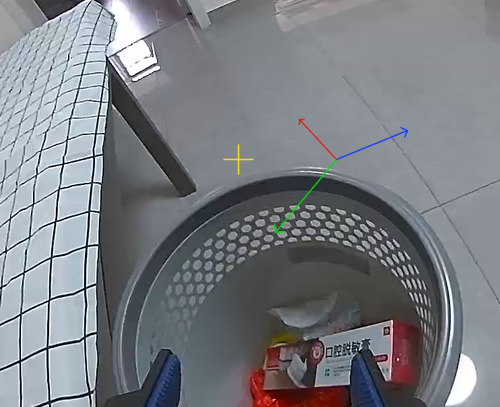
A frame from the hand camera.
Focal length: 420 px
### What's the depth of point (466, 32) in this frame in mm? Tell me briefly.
Estimated at 1556 millimeters.

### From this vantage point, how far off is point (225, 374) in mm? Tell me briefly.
I'd say 451 millimeters.

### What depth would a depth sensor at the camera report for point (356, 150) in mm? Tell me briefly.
I'd estimate 1318 millimeters.

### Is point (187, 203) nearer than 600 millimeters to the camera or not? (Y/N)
N

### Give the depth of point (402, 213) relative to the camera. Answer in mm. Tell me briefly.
Around 289 millimeters.

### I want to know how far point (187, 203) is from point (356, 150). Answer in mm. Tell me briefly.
About 591 millimeters apart.

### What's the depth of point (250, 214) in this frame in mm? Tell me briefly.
Approximately 382 millimeters.

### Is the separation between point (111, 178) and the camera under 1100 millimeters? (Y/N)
Y

